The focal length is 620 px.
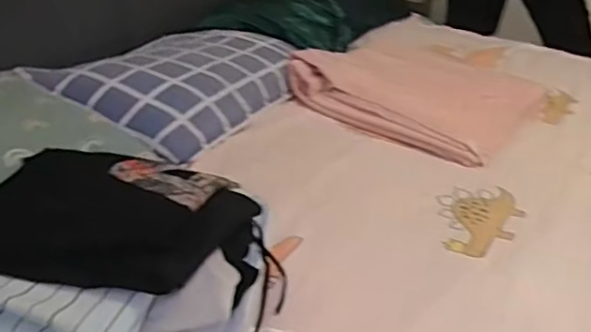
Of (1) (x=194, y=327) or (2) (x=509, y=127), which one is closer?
(1) (x=194, y=327)

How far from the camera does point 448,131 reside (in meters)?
1.277

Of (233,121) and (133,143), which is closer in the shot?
(133,143)

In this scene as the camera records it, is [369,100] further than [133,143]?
Yes

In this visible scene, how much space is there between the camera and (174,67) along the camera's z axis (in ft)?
4.145

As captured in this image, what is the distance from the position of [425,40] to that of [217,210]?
4.174ft

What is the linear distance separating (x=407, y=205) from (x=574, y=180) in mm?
355

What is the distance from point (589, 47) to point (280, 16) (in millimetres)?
1195

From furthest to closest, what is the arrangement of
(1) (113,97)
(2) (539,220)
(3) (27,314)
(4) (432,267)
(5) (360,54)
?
1. (5) (360,54)
2. (1) (113,97)
3. (2) (539,220)
4. (4) (432,267)
5. (3) (27,314)

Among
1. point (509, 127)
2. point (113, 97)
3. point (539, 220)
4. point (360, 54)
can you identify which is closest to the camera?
point (539, 220)

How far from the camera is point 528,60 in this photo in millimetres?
1833

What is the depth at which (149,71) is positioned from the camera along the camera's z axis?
1.240 m

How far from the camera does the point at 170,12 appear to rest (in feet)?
5.608

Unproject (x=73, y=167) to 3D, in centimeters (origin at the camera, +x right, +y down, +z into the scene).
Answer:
(-30.6, 0.2, 85.1)

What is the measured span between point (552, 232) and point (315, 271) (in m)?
0.399

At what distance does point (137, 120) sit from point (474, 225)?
0.627 meters

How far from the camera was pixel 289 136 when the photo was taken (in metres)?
1.248

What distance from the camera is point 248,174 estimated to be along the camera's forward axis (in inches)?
42.79

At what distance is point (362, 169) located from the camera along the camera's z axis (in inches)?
46.06

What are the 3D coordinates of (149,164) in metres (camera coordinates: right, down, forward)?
(-0.207, -0.002, 0.873)

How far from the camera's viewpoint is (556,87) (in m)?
1.633

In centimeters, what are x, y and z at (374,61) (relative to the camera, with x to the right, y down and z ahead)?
(19.2, -25.4, 149.5)

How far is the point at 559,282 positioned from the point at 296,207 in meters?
0.414
